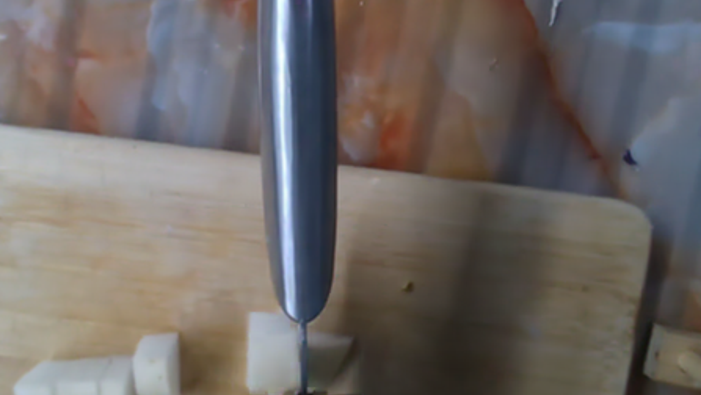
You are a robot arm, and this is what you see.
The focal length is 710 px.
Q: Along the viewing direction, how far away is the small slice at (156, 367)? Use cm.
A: It's about 27.1 centimetres away.
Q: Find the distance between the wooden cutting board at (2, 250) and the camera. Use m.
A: Estimated at 0.295 metres.
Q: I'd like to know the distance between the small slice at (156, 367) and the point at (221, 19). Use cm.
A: Estimated: 14.7 centimetres.
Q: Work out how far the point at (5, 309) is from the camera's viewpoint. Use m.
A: It's 0.296 metres away.
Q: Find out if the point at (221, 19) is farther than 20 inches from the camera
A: no
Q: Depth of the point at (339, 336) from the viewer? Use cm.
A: The camera is 28.4 centimetres from the point at (339, 336).
